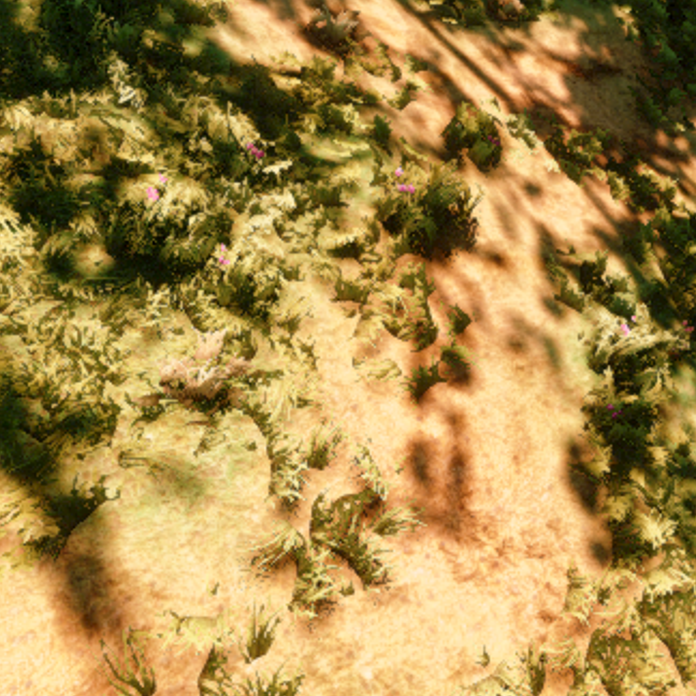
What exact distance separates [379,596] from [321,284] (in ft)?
5.92

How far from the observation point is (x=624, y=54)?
7051 millimetres

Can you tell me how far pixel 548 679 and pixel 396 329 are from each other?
80.5 inches

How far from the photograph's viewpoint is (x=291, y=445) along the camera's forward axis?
12.0 ft

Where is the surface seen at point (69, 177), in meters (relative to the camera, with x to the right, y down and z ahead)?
(-1.56, -1.01, 4.17)

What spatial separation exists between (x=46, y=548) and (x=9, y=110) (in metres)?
2.54

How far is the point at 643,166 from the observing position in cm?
597

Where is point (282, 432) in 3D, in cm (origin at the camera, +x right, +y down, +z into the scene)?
(-31, 42, 377)

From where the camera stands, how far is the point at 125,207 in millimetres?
4107

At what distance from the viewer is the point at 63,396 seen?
11.8ft

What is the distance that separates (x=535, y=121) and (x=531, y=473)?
345 centimetres

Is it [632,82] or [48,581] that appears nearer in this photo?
[48,581]

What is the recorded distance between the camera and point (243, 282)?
4106 mm

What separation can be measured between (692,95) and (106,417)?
6.94 meters

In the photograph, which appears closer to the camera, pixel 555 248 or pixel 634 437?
pixel 634 437

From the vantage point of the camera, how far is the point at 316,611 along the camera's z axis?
11.4ft

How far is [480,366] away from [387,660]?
1.74 m

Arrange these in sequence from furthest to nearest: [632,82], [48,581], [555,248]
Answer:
[632,82], [555,248], [48,581]

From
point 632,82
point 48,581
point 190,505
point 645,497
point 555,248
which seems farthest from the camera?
point 632,82

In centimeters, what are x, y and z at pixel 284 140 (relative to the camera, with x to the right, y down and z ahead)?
(-42, -145, 475)

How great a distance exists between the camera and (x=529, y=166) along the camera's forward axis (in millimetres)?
5581

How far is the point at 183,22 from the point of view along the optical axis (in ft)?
16.7

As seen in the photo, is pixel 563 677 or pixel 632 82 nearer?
pixel 563 677
